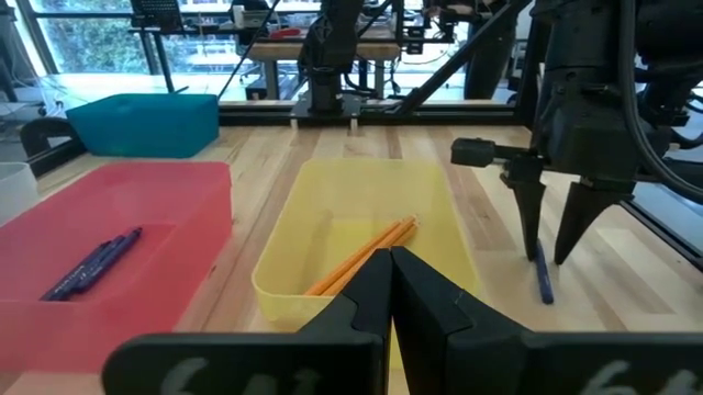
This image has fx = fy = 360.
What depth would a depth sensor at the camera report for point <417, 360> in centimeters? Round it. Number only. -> 8
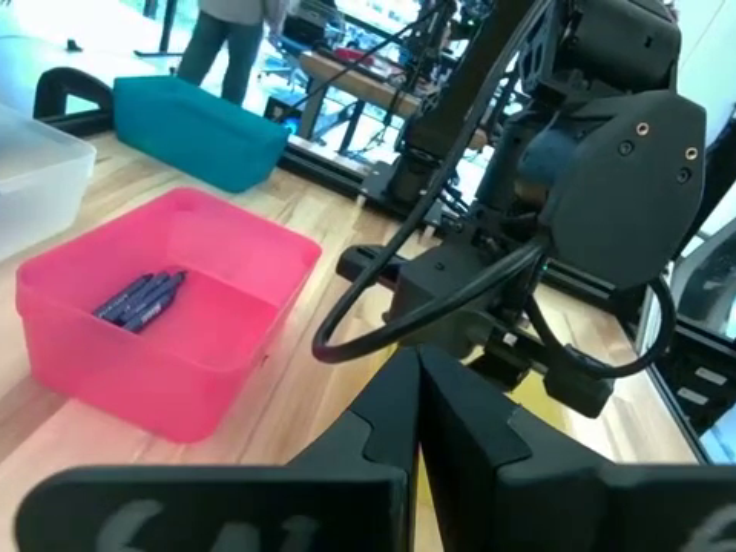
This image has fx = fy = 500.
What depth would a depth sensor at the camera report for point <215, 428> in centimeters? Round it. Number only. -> 29
